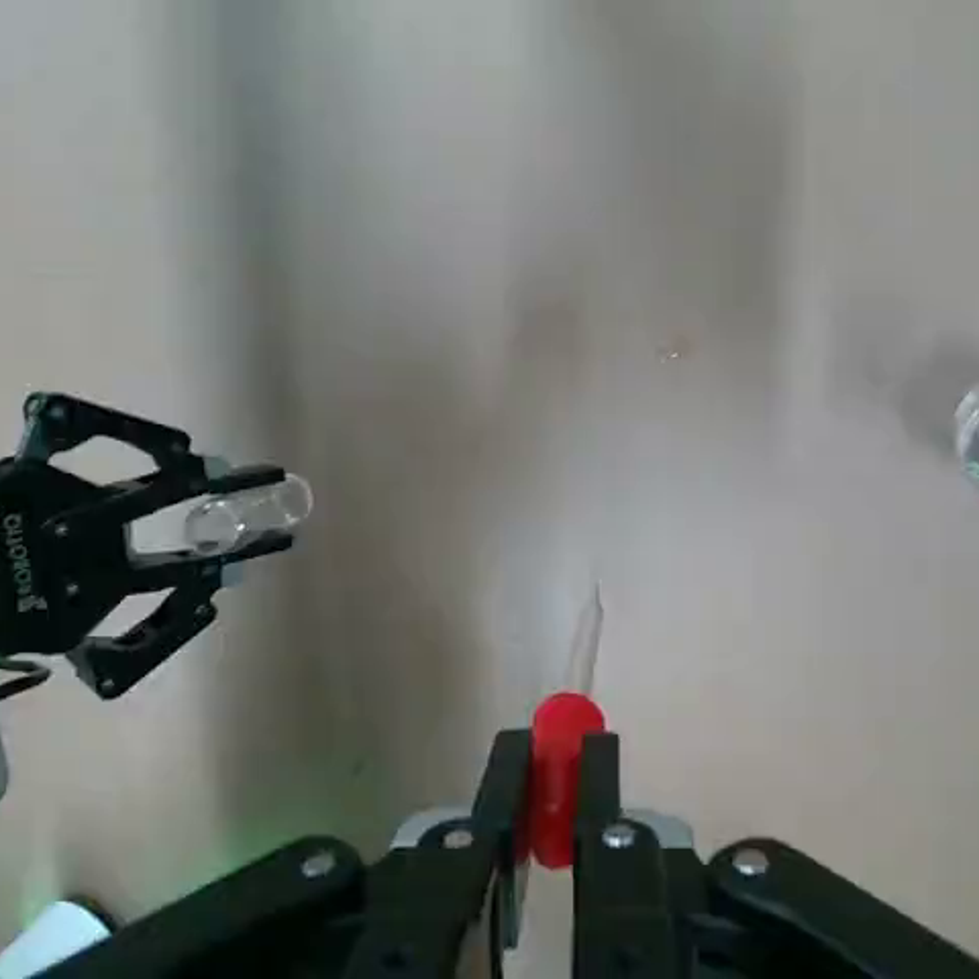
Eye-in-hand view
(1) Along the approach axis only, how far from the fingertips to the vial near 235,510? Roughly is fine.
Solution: 22 cm
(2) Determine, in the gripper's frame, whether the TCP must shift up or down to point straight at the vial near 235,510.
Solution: up
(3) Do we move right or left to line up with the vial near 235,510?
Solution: left
